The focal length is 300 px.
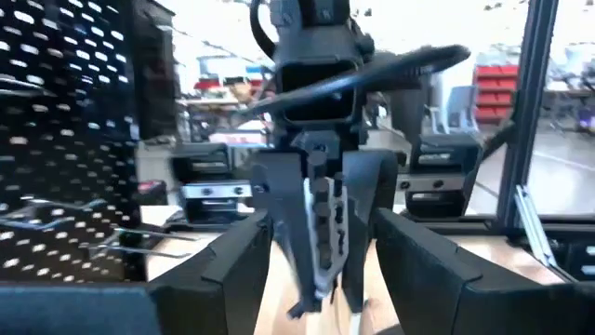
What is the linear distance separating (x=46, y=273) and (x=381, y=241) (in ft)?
1.153

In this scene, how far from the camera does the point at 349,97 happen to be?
17.3 centimetres

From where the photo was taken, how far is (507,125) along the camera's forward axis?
1.956 ft

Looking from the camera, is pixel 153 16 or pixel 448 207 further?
pixel 153 16

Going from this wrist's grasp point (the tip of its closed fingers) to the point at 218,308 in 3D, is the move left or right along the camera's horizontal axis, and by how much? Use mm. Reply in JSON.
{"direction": "left", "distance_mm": 24}

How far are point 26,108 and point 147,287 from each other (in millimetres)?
332

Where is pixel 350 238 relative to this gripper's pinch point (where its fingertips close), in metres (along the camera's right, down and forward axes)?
(0.014, 0.013, 0.033)

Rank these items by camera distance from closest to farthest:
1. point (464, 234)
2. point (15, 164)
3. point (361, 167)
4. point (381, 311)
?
1. point (361, 167)
2. point (15, 164)
3. point (381, 311)
4. point (464, 234)

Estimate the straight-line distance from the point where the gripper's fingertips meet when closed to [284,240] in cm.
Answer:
3.7

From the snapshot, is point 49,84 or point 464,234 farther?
point 464,234

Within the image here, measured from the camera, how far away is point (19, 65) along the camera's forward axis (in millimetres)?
256

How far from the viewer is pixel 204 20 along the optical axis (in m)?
4.862

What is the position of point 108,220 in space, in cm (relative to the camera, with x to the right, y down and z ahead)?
(-24.0, 6.3, 37.5)

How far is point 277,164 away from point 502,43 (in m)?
4.771

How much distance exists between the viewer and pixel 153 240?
0.629m

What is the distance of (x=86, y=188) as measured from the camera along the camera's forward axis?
1.114 feet

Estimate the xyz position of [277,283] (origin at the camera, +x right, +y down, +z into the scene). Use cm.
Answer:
(-3.6, 18.5, 49.3)

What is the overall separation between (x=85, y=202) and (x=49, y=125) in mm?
94

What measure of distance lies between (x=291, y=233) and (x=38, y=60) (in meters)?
0.296

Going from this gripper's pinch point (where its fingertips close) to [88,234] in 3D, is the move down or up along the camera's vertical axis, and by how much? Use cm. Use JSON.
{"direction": "down", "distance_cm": 5.6}

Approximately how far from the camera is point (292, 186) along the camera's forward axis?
0.156 m

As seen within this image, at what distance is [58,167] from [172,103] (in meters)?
0.129

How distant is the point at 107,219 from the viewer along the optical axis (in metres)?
0.373

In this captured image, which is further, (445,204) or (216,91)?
(216,91)

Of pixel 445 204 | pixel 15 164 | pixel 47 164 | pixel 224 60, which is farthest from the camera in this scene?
pixel 224 60

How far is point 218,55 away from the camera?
4.943 meters

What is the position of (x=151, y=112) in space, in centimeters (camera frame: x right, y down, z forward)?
(-15.0, -5.9, 30.3)
